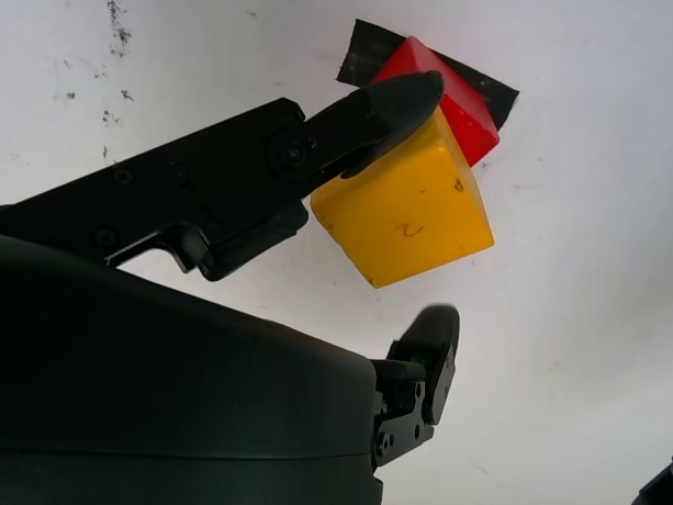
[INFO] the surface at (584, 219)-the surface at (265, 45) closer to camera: the surface at (265, 45)
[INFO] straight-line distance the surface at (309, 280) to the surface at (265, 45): 15.7 cm
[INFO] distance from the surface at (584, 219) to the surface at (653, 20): 11.0 cm
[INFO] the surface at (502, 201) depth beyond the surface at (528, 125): 3.6 cm
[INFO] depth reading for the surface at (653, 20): 18.0 cm
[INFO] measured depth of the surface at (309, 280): 30.5 cm
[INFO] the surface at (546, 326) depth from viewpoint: 33.1 cm
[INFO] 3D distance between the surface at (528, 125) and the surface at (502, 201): 5.0 cm
